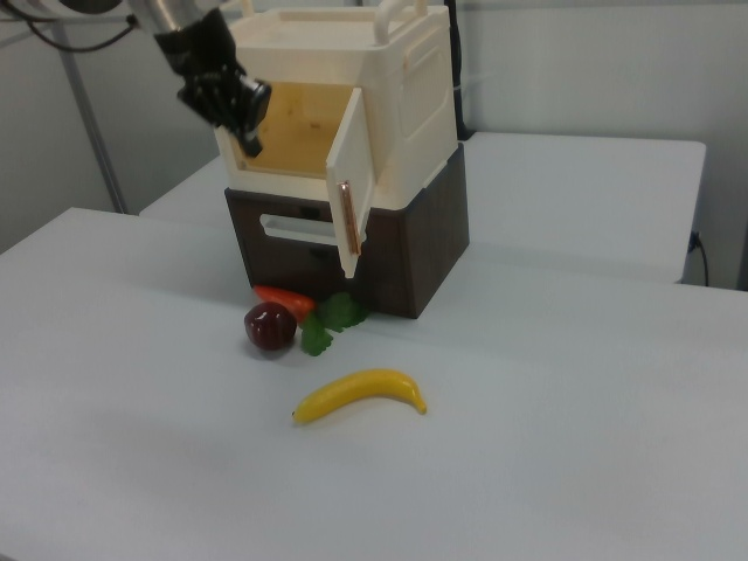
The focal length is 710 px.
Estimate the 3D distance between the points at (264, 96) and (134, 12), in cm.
15.3
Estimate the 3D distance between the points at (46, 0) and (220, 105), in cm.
23.2
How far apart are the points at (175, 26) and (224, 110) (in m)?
0.116
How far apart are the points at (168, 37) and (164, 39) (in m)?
0.006
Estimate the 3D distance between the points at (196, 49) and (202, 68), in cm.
2.1
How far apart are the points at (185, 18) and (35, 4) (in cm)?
13.8
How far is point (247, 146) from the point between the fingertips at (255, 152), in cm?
2.2
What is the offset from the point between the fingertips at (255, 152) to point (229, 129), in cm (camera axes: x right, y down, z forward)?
-2.5, -2.1, -3.2
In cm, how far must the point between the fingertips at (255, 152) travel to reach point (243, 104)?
6.8
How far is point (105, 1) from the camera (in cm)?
62.0
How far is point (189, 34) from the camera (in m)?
0.719
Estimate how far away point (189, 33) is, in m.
0.721
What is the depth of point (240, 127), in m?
0.818
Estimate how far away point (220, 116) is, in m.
0.811
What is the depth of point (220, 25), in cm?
73.8
